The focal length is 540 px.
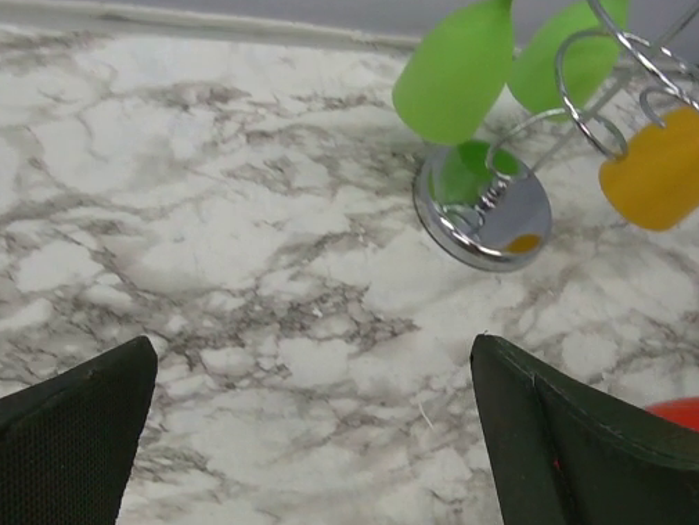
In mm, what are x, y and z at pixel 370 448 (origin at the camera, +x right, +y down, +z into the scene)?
(16, 141, 407)

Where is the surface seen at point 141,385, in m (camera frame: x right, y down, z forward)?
(-0.053, 0.031, 0.136)

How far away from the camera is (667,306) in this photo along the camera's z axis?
0.571 meters

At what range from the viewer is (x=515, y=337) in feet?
1.621

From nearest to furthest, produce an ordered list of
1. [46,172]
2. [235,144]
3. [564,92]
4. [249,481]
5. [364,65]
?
[249,481] → [564,92] → [46,172] → [235,144] → [364,65]

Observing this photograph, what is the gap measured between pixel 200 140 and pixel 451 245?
24.9 centimetres

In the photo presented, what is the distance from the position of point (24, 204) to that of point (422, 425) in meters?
0.356

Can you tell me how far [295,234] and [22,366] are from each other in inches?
9.03

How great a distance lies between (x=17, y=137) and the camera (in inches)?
17.19

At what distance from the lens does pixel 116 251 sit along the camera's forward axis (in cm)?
41.8

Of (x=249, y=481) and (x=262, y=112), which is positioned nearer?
(x=249, y=481)

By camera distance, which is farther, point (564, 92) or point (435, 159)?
point (435, 159)

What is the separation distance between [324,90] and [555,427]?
0.518 metres

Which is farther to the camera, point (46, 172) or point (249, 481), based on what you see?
point (46, 172)

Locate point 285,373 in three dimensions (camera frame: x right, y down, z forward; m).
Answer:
(-0.049, 0.085, 0.414)

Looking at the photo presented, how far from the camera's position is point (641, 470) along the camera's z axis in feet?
0.223

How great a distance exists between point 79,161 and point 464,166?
35.0cm

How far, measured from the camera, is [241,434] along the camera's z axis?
1.258 ft

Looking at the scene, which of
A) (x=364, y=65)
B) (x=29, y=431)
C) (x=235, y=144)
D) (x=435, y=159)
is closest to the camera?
(x=29, y=431)

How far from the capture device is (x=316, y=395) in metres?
0.413

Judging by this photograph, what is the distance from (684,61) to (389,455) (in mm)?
753

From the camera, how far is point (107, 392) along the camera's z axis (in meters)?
0.115

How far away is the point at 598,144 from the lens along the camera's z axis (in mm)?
421
